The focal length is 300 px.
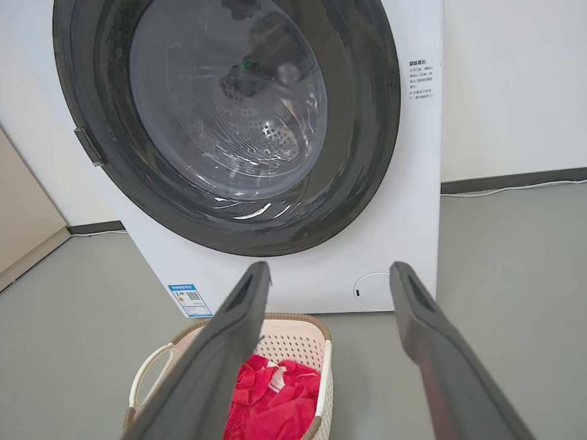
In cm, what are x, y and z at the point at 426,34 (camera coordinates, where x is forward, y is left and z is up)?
(36.2, -16.8, 23.6)

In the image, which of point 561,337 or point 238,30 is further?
point 561,337

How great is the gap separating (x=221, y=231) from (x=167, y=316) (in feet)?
1.368

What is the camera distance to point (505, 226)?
757mm

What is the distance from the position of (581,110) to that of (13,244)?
2.024 m

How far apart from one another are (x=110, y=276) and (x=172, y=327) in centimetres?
44.8

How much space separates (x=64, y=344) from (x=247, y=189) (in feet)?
2.500

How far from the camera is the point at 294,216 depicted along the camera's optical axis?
0.519 metres

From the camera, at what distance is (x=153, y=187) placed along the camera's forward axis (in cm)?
55.6

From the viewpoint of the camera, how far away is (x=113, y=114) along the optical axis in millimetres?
497

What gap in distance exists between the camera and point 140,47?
0.451m

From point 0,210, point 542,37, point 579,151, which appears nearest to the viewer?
point 542,37

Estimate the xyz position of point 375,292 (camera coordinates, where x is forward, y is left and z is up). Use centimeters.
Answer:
(61.5, -17.2, -15.4)

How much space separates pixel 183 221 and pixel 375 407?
480 millimetres

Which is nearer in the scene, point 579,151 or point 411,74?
point 411,74

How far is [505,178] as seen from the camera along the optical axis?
3.061 ft

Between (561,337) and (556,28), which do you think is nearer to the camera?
(561,337)

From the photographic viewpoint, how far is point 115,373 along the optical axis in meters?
0.743

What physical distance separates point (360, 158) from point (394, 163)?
65 mm

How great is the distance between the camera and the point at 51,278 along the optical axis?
1.207m

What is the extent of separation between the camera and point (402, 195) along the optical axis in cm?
48.0

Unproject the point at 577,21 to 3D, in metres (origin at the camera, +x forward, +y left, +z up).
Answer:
(0.655, -0.712, 0.503)

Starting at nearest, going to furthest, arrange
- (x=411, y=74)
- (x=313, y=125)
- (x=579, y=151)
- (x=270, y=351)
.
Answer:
1. (x=411, y=74)
2. (x=313, y=125)
3. (x=270, y=351)
4. (x=579, y=151)
